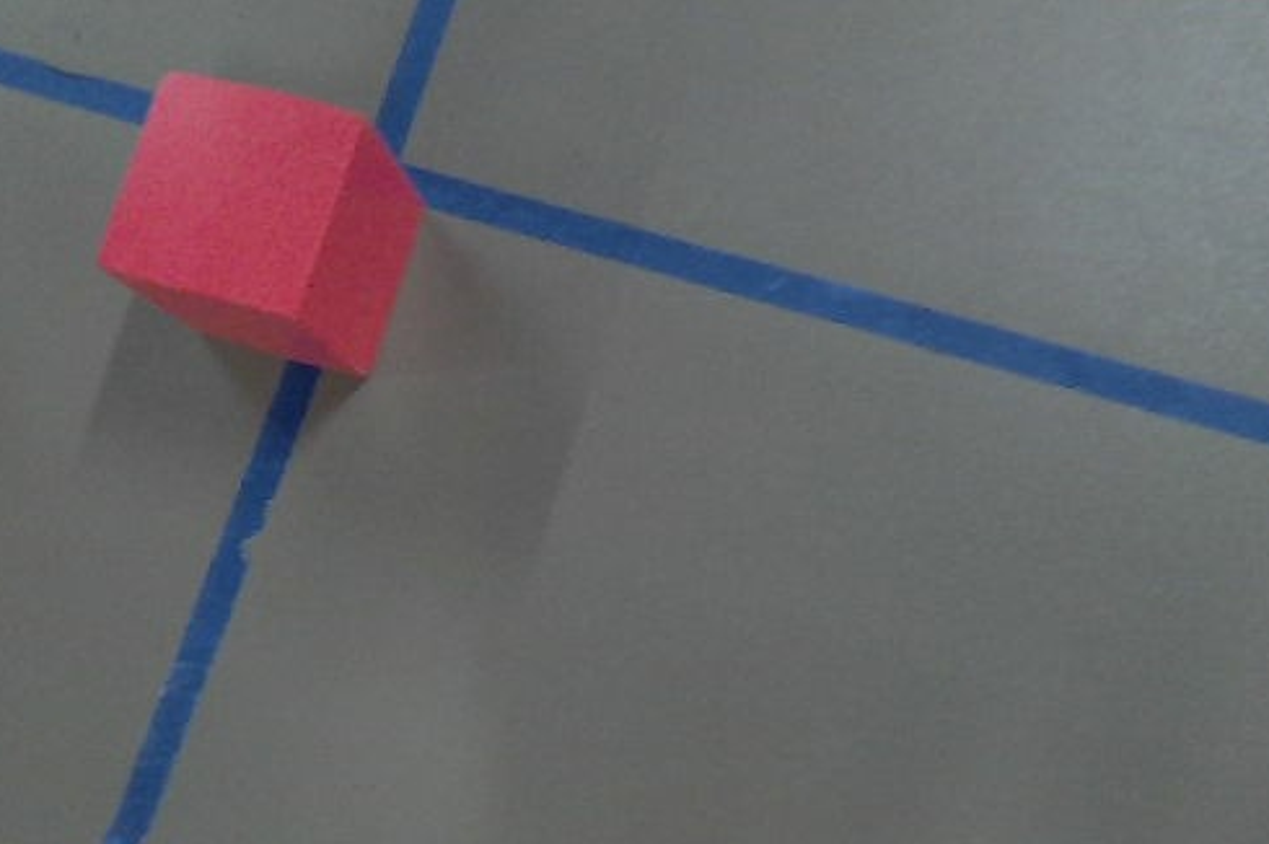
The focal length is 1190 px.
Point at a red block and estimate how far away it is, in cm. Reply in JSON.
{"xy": [268, 213], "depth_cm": 27.5}
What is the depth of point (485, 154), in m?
0.32
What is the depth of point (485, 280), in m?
0.32
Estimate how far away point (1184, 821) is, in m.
0.27
